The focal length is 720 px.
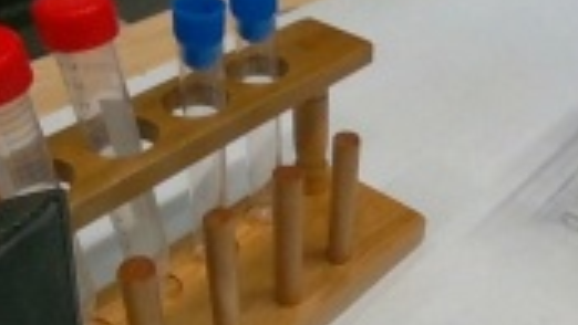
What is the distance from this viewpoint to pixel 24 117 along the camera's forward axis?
18.5 cm

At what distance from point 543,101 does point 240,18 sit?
236 mm

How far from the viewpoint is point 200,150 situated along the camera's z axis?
0.23 metres

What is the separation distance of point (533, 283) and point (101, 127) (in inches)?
7.19

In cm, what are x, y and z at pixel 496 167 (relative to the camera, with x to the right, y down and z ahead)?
(10.5, 0.3, 35.8)

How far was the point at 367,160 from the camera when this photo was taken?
0.36 metres

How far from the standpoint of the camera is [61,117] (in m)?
0.40

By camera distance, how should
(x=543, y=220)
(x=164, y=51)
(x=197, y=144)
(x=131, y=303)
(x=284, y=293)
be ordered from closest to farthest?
(x=131, y=303) < (x=197, y=144) < (x=284, y=293) < (x=543, y=220) < (x=164, y=51)

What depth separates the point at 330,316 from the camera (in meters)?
0.27

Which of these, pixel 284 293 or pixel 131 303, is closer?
pixel 131 303

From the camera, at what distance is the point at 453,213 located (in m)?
0.33

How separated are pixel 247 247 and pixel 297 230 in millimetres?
51

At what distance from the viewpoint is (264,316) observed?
26.1cm

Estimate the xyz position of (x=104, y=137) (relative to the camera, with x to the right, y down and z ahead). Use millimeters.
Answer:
(-53, -7, 218)

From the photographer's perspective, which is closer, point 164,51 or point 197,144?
point 197,144

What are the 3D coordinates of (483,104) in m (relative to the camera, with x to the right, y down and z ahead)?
(0.112, -0.033, 0.408)

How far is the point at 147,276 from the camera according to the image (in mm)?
196

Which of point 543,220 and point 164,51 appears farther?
point 164,51

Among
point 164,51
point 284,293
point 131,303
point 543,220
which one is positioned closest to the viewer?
point 131,303

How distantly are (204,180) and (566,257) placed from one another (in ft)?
0.52

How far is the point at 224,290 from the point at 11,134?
8.1cm

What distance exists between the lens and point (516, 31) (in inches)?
19.10

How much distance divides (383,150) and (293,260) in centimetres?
13.4
